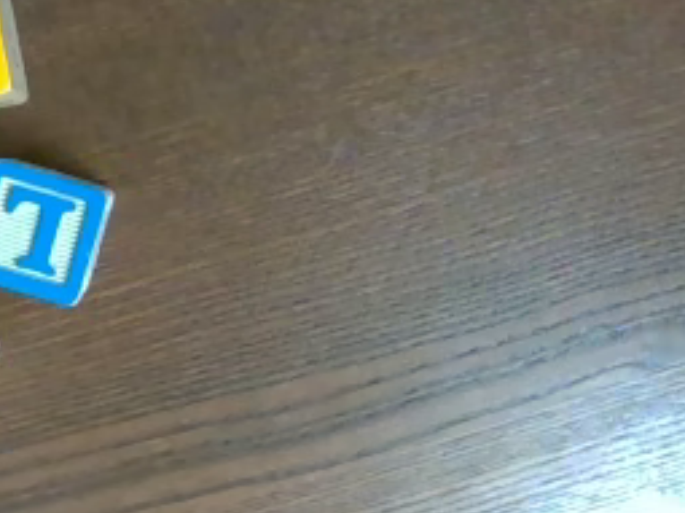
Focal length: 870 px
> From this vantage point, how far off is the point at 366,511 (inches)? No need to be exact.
Depth: 10 inches.
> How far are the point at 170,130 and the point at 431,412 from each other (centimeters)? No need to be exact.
approx 11 centimeters
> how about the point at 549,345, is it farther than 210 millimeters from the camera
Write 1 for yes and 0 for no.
1
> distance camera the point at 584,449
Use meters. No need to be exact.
It's about 0.28 meters away.
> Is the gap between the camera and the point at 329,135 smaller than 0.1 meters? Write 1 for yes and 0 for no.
0
